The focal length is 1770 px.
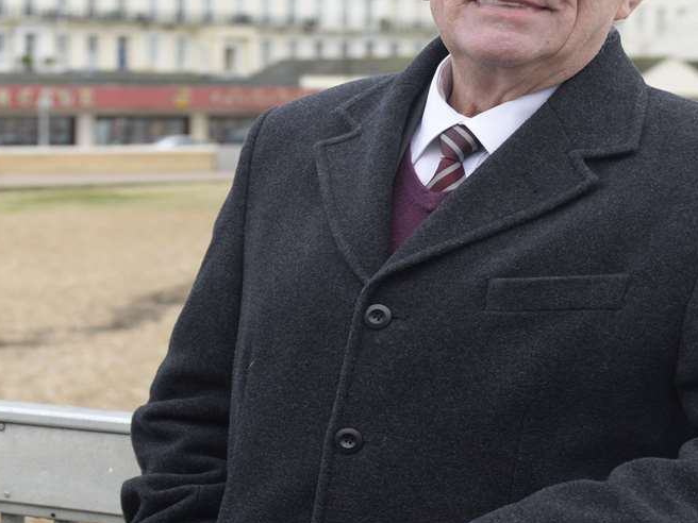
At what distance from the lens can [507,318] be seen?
1.79 metres

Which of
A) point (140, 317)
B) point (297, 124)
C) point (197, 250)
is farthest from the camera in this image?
point (197, 250)

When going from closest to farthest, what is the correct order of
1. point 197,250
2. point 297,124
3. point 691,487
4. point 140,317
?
1. point 691,487
2. point 297,124
3. point 140,317
4. point 197,250

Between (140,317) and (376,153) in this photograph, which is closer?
(376,153)

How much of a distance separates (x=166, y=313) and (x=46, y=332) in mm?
1759

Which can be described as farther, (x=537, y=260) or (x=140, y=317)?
(x=140, y=317)

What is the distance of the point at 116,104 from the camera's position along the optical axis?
63617 mm

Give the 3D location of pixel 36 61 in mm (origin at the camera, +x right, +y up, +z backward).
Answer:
(-13269, 8554, -74511)

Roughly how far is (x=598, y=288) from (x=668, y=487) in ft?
0.69

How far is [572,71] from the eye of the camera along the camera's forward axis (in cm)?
197

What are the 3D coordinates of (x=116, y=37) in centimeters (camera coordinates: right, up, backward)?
(-1041, 1006, -7884)

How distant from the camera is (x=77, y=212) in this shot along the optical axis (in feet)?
93.9

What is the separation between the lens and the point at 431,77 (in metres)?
2.12

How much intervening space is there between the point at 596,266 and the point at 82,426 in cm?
81

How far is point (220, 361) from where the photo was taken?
6.86ft

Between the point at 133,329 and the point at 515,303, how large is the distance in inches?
554

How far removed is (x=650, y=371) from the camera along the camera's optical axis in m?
1.82

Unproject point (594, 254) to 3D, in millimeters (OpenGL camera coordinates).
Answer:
(243, 7, -1809)

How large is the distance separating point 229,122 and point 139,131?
378 centimetres

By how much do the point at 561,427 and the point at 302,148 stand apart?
0.47 m

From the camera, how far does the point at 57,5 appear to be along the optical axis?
78419mm

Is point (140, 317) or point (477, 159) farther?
point (140, 317)

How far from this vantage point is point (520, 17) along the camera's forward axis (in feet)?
6.29
